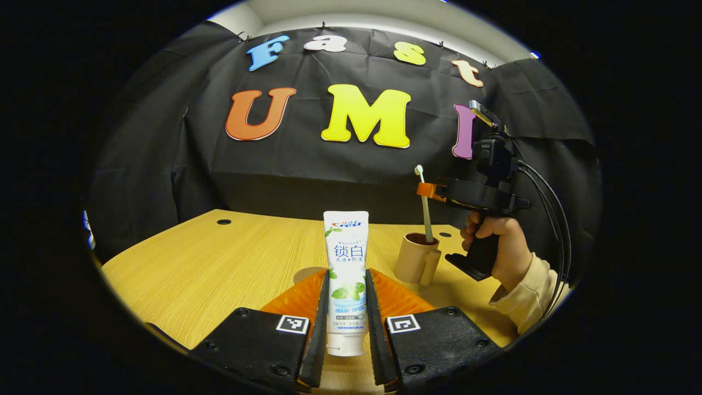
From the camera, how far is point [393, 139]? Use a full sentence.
From the viewpoint of this photo, point [393, 139] is 62.2 cm away.
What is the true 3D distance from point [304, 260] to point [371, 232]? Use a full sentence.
The direct distance between point [304, 260] and point [371, 232] works out to 28.6 cm.
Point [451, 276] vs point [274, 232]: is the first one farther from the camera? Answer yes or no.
No.
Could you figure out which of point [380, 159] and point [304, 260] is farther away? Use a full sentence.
Measured from the camera, the farther of point [380, 159] and point [304, 260] is point [380, 159].
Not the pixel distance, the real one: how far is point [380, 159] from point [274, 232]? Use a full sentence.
The segment joining point [380, 159] and point [274, 232] has a length of 46.5 cm.
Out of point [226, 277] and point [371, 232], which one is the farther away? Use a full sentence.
Comparing point [371, 232] and point [226, 277], the more distant object is point [371, 232].
